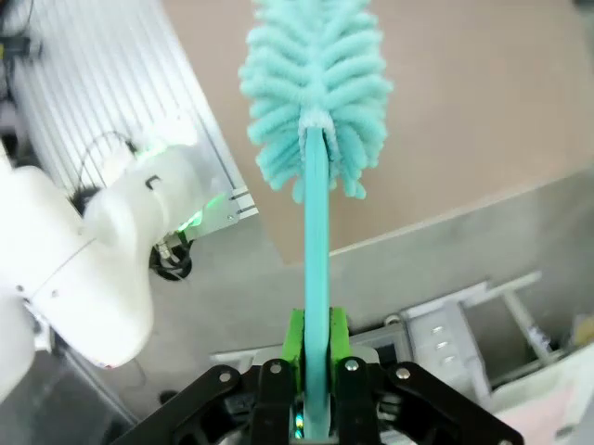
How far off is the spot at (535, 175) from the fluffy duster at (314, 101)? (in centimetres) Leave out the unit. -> 45.9
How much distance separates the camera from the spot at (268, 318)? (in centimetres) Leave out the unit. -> 173.3
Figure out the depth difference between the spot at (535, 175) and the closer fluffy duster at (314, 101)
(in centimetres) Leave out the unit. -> 28.7
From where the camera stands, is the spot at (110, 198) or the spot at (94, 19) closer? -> spot at (110, 198)
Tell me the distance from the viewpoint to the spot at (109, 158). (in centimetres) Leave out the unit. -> 60.7
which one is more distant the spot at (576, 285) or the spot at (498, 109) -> spot at (576, 285)
